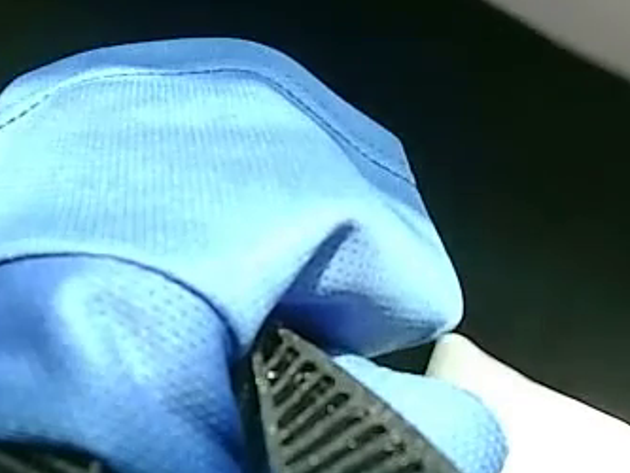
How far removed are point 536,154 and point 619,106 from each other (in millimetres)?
56

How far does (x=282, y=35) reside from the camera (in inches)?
14.94

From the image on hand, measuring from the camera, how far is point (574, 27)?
43.4 cm

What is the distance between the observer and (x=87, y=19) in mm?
352

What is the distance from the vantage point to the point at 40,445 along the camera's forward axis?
0.320ft

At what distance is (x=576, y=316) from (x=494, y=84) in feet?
0.365

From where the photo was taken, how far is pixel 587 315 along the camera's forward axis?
38.8 centimetres

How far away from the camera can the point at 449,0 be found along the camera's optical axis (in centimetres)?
41.5

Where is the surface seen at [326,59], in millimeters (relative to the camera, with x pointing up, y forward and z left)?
(79, 383, -5)

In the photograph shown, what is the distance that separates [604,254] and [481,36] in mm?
115

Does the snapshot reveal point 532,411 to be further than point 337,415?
Yes

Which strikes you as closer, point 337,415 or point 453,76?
point 337,415

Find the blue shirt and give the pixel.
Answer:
(146, 307)

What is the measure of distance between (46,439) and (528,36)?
0.372m

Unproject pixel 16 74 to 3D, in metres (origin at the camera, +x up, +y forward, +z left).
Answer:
(0.065, 0.335, 0.120)

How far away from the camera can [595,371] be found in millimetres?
381

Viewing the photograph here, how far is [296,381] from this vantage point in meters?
0.111
